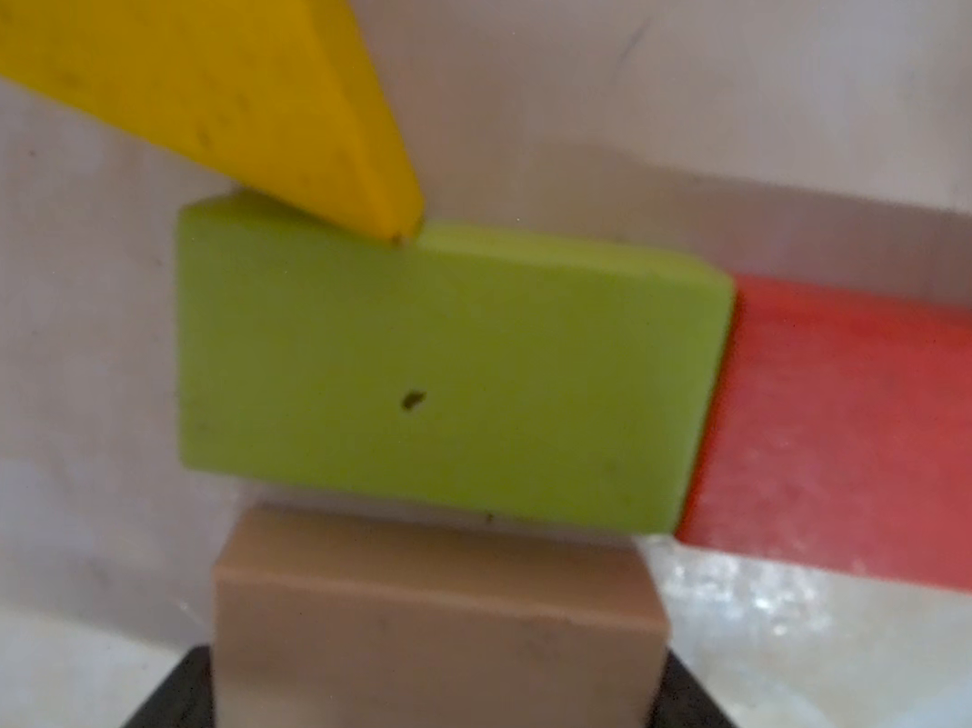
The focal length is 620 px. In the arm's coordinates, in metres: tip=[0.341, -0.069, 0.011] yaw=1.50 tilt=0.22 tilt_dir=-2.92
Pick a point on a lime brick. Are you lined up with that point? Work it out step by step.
Lime brick: at (437, 379)
Where the gripper would land: (423, 680)
Offset right in the picture ~ 0.003 m
Offset up in the picture ~ 0.050 m
Picture right, in the arm's axes = (cos(yaw), sin(yaw)) = (cos(1.50), sin(1.50)) = (0.071, 0.997)
Picture up, in the arm's axes = (-sin(yaw), cos(yaw)) = (-0.997, 0.071)
Move = offset right * picture right + offset up * picture up = 0.003 * (0.071, 0.997) + 0.050 * (-0.997, 0.071) = (-0.050, 0.007) m
New position = tip + move = (0.341, -0.069) + (-0.050, 0.007) = (0.291, -0.062) m
Distance to move = sqrt((-0.050)**2 + 0.007**2) = 0.050 m
Lined up (within 0.02 m)? 0.050 >= 0.02, so no
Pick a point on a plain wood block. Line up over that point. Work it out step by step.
Plain wood block: at (437, 626)
Where the gripper would land: (423, 680)
Offset right in the picture ~ 0.003 m
Offset up in the picture ~ 0.018 m
Picture right, in the arm's axes = (cos(yaw), sin(yaw)) = (cos(1.50), sin(1.50)) = (0.071, 0.997)
Picture up, in the arm's axes = (-sin(yaw), cos(yaw)) = (-0.997, 0.071)
Move = offset right * picture right + offset up * picture up = 0.003 * (0.071, 0.997) + 0.018 * (-0.997, 0.071) = (-0.018, 0.004) m
New position = tip + move = (0.341, -0.069) + (-0.018, 0.004) = (0.323, -0.065) m
Distance to move = sqrt((-0.018)**2 + 0.004**2) = 0.018 m
Lined up already (within 0.02 m)? 0.018 < 0.02, so yes
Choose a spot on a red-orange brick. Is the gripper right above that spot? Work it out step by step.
Red-orange brick: at (958, 447)
Where the gripper would land: (423, 680)
Offset right in the picture ~ 0.059 m
Offset up in the picture ~ 0.044 m
Picture right, in the arm's axes = (cos(yaw), sin(yaw)) = (cos(1.50), sin(1.50)) = (0.071, 0.997)
Picture up, in the arm's axes = (-sin(yaw), cos(yaw)) = (-0.997, 0.071)
Move = offset right * picture right + offset up * picture up = 0.059 * (0.071, 0.997) + 0.044 * (-0.997, 0.071) = (-0.040, 0.062) m
New position = tip + move = (0.341, -0.069) + (-0.040, 0.062) = (0.301, -0.007) m
Distance to move = sqrt((-0.040)**2 + 0.062**2) = 0.074 m
Lined up (within 0.02 m)? 0.074 >= 0.02, so no
